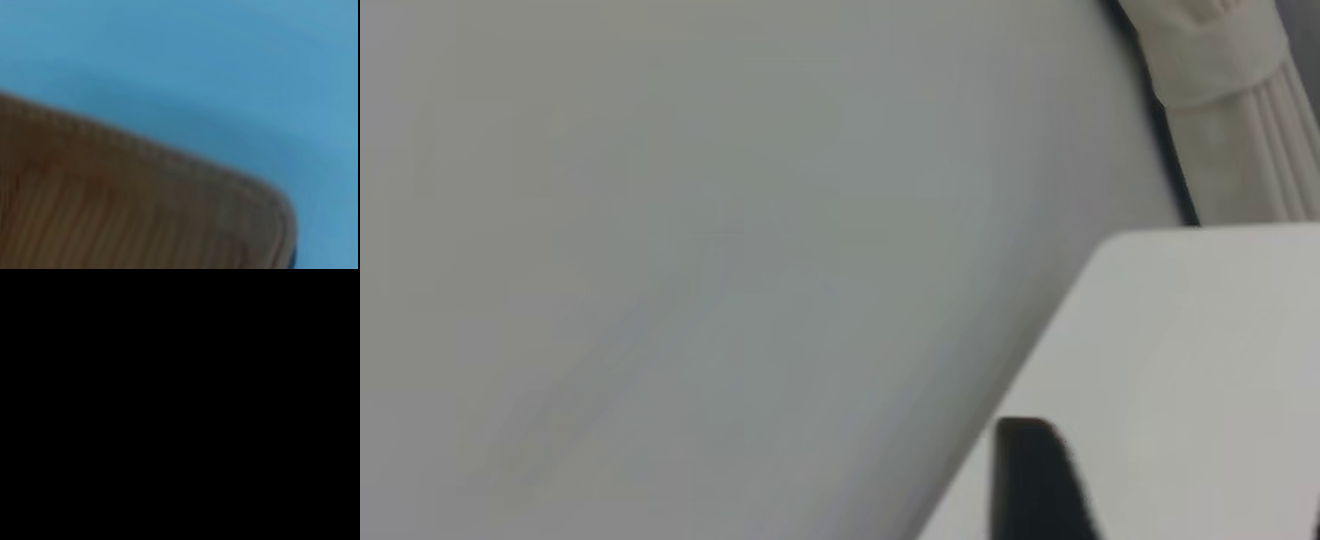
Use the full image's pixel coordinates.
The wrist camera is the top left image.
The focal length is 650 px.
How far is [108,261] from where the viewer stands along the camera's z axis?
55.7cm

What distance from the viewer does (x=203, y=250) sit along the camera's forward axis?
55.5 cm

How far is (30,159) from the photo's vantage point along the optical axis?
584mm

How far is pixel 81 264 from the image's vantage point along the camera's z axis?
1.831 feet

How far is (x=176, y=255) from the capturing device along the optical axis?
1.820ft

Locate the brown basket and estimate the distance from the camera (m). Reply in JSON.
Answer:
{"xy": [93, 264], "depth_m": 0.557}

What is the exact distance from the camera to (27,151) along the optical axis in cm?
57.3

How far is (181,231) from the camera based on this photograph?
22.12 inches
